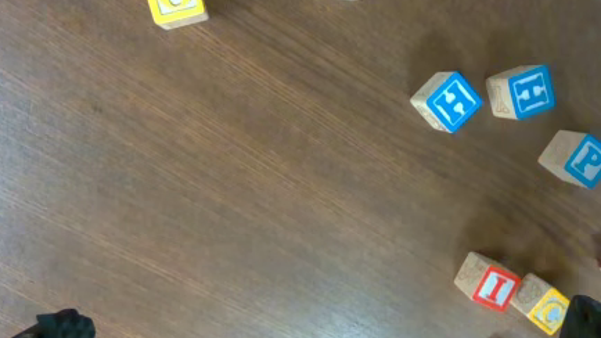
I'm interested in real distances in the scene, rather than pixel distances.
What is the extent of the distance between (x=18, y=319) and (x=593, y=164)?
0.427 metres

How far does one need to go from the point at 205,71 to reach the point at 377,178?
143 mm

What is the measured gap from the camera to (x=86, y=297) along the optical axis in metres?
0.326

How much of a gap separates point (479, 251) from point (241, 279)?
0.188 m

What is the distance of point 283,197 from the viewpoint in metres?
0.327

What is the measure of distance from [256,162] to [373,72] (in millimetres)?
104

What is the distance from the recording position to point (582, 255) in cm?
36.3

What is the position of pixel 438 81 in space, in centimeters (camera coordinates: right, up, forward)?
(9.4, 6.0, 30.3)

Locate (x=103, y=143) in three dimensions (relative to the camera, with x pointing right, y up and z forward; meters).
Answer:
(-0.133, 0.017, 0.307)

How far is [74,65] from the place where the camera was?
0.972 ft

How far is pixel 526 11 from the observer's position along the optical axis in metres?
0.321

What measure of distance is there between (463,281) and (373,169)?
115mm

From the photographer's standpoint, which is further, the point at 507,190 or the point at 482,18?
the point at 507,190

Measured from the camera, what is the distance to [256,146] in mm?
319

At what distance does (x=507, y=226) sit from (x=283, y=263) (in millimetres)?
180

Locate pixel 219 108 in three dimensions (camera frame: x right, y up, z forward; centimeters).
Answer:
(-5.5, 4.1, 31.1)

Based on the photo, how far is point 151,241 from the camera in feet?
1.060

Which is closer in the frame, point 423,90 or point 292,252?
point 423,90

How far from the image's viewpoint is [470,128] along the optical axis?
1.092 feet

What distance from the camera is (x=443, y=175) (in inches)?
13.28

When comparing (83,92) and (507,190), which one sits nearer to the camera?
(83,92)
